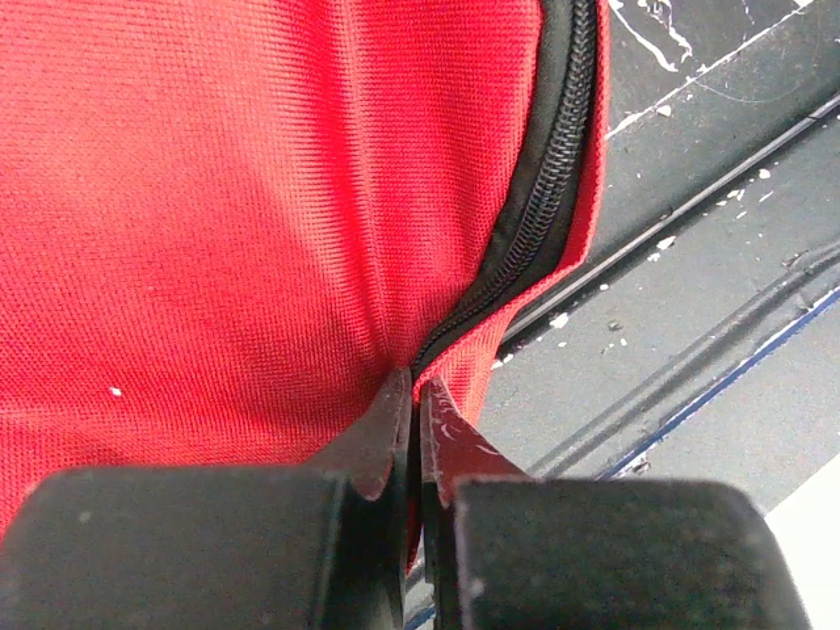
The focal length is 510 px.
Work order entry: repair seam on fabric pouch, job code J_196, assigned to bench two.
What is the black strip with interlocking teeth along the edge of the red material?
It is a zipper.
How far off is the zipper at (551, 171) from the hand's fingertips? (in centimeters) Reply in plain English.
Straight-line range from the fingertips to the zipper at (551, 171): 7.3 cm.
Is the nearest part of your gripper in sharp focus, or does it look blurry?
The nearest part of my gripper, at the bottom of the view, looks blurry.
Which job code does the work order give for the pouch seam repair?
The work order gives the job code J_196.
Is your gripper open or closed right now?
My gripper is closed, with its fingertips pinching the red fabric.
